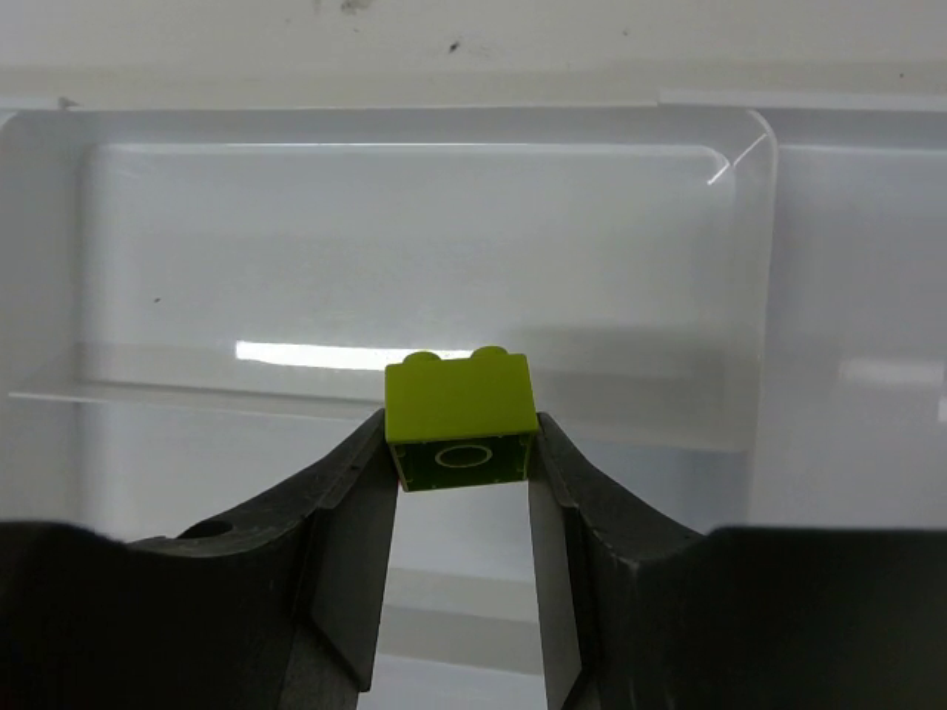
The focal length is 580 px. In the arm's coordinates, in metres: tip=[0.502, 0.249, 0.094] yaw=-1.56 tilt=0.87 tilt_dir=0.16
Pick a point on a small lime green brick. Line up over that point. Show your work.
Small lime green brick: pixel (459, 414)
Spot straight below the gripper: (463, 425)
Gap right in the image ≈ 0.002 m
Gap up in the image ≈ 0.004 m
Image right, in the arm's axes = (cos(yaw), sin(yaw)) = (cos(-1.56), sin(-1.56)) = (0.011, -1.000)
Image up, in the arm's axes = (-sin(yaw), cos(yaw)) = (1.000, 0.011)
Move = gap right × image right + gap up × image up = 0.002 × (0.011, -1.000) + 0.004 × (1.000, 0.011) = (0.004, -0.002) m
New position = tip + move = (0.502, 0.249) + (0.004, -0.002) = (0.506, 0.247) m
Length of the move = √(0.004² + (-0.002)²) = 0.004 m
Lined up already (within 0.02 m)? 0.004 < 0.02, so yes
